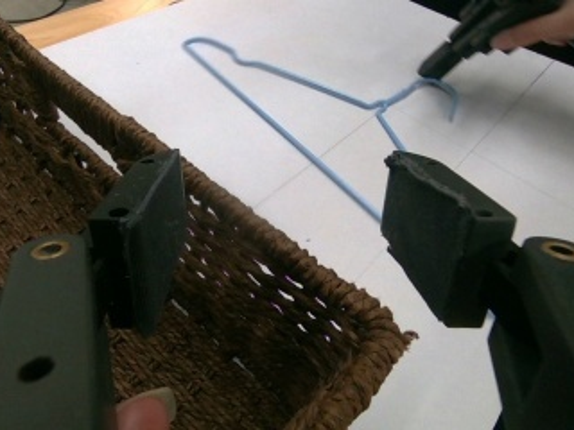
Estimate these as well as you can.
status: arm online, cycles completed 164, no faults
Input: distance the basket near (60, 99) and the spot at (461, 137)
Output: 347 millimeters
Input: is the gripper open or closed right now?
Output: the gripper is open.
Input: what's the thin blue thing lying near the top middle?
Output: it's a blue clothes hanger.
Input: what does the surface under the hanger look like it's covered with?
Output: white paper or board
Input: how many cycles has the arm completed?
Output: 164 cycles
